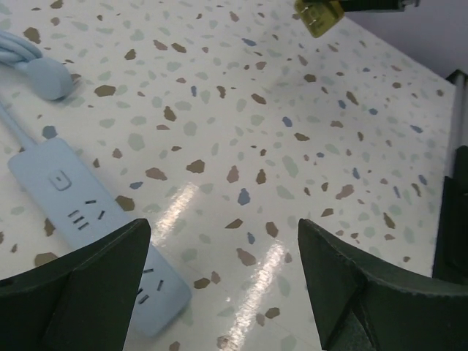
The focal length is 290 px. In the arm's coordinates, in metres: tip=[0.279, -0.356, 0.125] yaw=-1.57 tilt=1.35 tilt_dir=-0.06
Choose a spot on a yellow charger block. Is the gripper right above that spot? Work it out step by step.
Yellow charger block: pixel (319, 16)
Spot straight below the gripper: (196, 267)
Gap right in the picture ≈ 0.088 m
Gap up in the picture ≈ 0.211 m
Picture right, in the arm's axes = (cos(yaw), sin(yaw)) = (cos(-1.57), sin(-1.57)) = (0.001, -1.000)
Picture up, in the arm's axes = (-sin(yaw), cos(yaw)) = (1.000, 0.001)
Move = gap right × picture right + gap up × picture up = 0.088 × (0.001, -1.000) + 0.211 × (1.000, 0.001) = (0.211, -0.088) m
Goal = tip + move = (0.279, -0.356) + (0.211, -0.088) = (0.490, -0.444) m
Distance to move = √(0.211² + (-0.088)²) = 0.229 m
Lined up (within 0.02 m)? 0.229 ≥ 0.02, so no
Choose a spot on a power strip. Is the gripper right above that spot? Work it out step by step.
Power strip: pixel (74, 199)
Spot straight below the gripper: (196, 267)
Gap right in the picture ≈ -0.100 m
Gap up in the picture ≈ 0.040 m
Picture right, in the arm's axes = (cos(yaw), sin(yaw)) = (cos(-1.57), sin(-1.57)) = (0.001, -1.000)
Picture up, in the arm's axes = (-sin(yaw), cos(yaw)) = (1.000, 0.001)
Move = gap right × picture right + gap up × picture up = -0.100 × (0.001, -1.000) + 0.040 × (1.000, 0.001) = (0.040, 0.100) m
Goal = tip + move = (0.279, -0.356) + (0.040, 0.100) = (0.319, -0.256) m
Distance to move = √(0.040² + 0.100²) = 0.108 m
Lined up (within 0.02 m)? 0.108 ≥ 0.02, so no
